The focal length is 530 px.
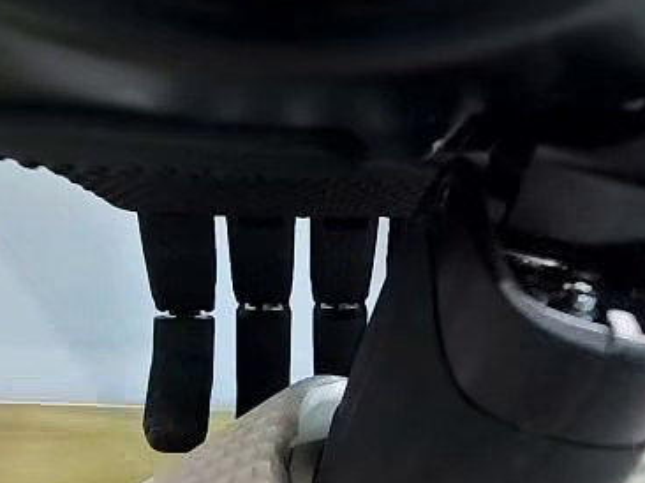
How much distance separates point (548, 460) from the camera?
5.9 centimetres

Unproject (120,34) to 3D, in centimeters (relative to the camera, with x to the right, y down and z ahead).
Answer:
(-1.9, -2.0, 5.5)

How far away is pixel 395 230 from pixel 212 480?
5.4 cm

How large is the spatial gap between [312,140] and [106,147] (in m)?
0.026

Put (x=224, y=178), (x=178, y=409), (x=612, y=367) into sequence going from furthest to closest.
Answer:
(x=178, y=409)
(x=224, y=178)
(x=612, y=367)

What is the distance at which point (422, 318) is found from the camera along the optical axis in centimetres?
6.1

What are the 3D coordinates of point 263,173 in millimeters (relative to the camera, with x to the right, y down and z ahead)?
(-8, -9, 75)

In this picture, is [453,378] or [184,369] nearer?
[453,378]

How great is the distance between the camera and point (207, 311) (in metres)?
0.152

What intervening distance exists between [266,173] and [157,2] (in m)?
0.026

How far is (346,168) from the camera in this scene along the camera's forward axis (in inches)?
2.87

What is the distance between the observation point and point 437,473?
6.4cm

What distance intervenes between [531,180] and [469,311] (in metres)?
0.015

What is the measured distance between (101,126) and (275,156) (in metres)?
0.021

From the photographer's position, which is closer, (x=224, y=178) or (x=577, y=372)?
(x=577, y=372)

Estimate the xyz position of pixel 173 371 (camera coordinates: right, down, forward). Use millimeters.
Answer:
(-41, 36, 143)

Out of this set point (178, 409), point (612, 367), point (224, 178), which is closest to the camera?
point (612, 367)

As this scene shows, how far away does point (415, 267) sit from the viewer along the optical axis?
6.2cm

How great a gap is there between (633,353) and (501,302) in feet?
0.044

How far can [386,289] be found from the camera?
0.205ft

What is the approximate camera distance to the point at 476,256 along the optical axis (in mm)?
56

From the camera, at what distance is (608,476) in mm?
60

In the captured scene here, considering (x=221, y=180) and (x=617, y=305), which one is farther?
(x=221, y=180)
